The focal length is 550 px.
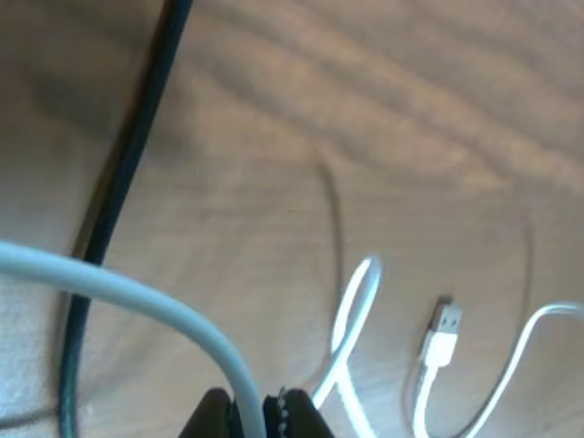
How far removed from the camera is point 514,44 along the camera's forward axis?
22.3cm

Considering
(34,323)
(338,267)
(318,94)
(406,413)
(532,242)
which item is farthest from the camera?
(532,242)

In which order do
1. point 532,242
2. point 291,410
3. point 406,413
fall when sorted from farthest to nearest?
point 532,242, point 406,413, point 291,410

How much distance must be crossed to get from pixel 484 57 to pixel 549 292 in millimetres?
168

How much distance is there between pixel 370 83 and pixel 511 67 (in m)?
0.083

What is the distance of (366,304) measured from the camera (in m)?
0.209

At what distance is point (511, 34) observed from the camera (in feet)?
0.721

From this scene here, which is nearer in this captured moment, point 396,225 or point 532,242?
point 396,225

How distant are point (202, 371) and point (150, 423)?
0.021 m

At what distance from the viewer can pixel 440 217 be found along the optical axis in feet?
0.737

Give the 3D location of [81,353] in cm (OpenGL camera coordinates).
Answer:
(-5.4, -3.4, -13.5)

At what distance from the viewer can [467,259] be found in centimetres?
24.9

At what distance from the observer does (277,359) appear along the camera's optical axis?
185mm

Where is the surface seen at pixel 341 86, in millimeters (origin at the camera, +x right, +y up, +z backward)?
(15, 40, -168)

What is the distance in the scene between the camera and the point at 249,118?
149mm

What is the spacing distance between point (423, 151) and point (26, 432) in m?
0.157

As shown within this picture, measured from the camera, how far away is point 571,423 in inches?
16.73

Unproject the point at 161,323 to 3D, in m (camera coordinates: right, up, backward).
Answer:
(-0.036, -0.029, -0.149)

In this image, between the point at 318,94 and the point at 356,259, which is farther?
the point at 356,259

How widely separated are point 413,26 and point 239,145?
76 mm

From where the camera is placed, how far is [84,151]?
0.121m

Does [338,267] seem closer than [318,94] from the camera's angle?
No

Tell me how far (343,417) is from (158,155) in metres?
0.141
